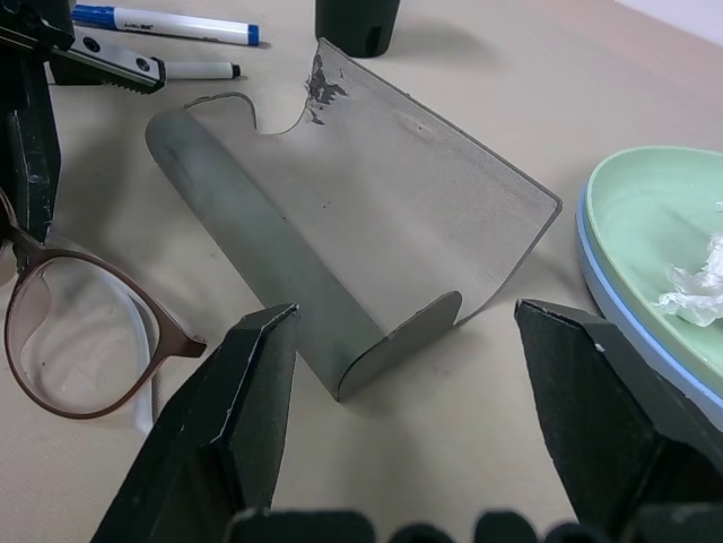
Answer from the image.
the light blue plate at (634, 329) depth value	6.1 inches
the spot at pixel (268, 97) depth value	10.8 inches
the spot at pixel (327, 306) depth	5.8 inches
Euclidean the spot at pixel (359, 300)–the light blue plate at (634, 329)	3.9 inches
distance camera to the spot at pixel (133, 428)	5.4 inches
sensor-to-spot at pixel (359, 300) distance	6.8 inches
